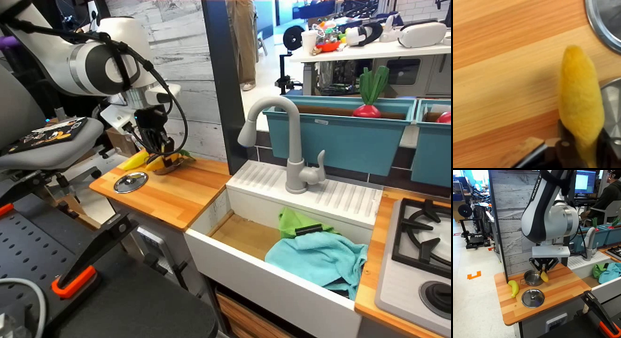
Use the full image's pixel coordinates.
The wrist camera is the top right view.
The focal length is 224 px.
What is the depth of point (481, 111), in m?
0.198
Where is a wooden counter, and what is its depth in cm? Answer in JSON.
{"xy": [455, 88], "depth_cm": 19.0}
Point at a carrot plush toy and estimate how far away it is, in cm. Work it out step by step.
Pixel: (581, 94)
Edges: (560, 117), (604, 112)
Size in the image = √((604 − 560)² + (117 − 112)²) = 44 px
Actual size ≈ 2.8 cm
Depth = focal length × actual size ÷ size in the image = 224 × 2.8 ÷ 44 = 14.3 cm
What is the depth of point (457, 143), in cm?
20.6
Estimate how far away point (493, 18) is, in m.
0.174
